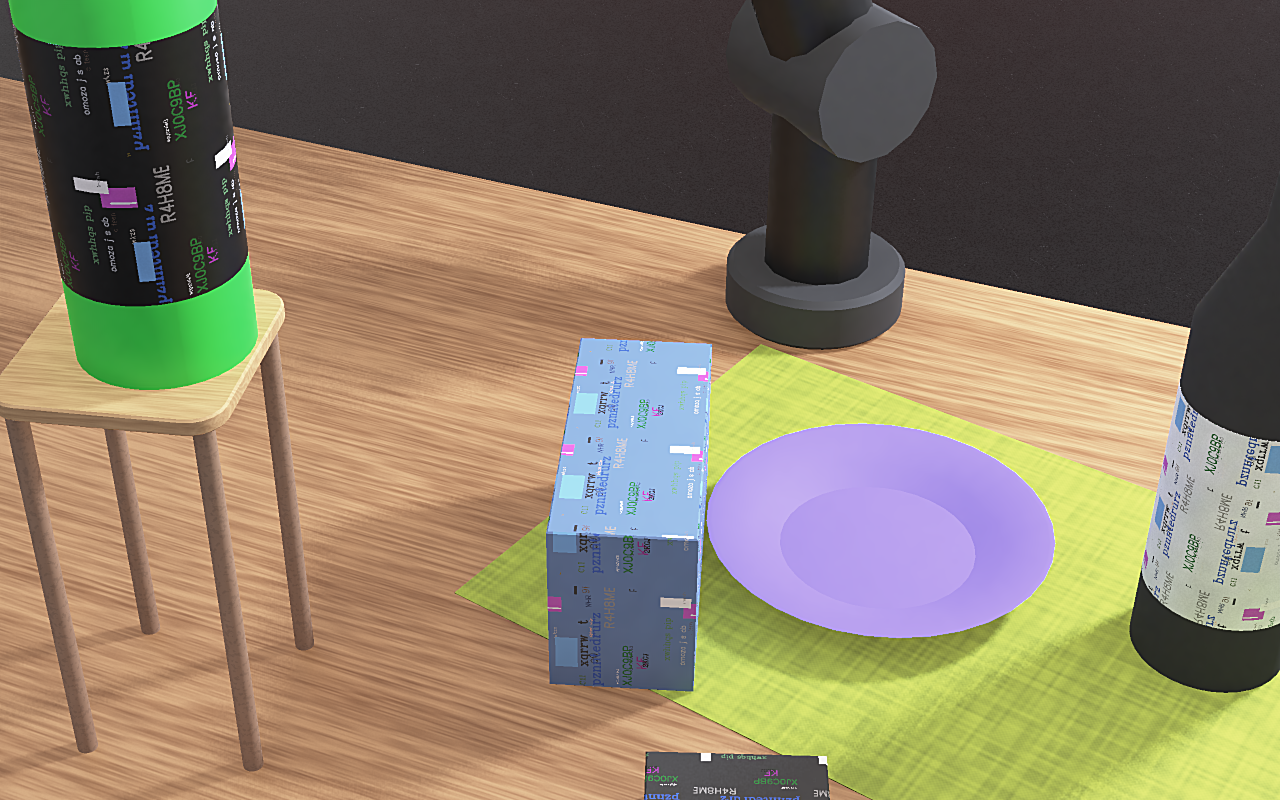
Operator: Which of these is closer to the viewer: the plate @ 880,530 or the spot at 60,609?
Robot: That would be the spot at 60,609.
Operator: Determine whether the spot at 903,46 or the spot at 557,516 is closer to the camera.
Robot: Looks like the spot at 557,516.
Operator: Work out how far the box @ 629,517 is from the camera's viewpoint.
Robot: Looks like 870 mm.
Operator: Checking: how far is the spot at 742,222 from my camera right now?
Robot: About 2912 mm from the camera.
